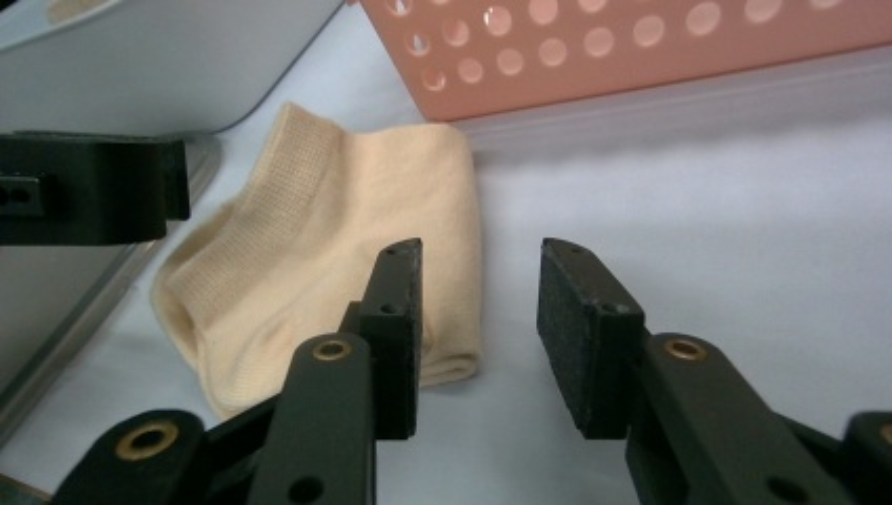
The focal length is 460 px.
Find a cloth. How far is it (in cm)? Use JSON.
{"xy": [346, 194], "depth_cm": 14.0}
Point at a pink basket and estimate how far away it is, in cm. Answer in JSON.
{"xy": [491, 57], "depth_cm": 16.0}
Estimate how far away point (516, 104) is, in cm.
17.4
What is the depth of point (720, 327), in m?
0.101
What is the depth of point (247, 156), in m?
0.238
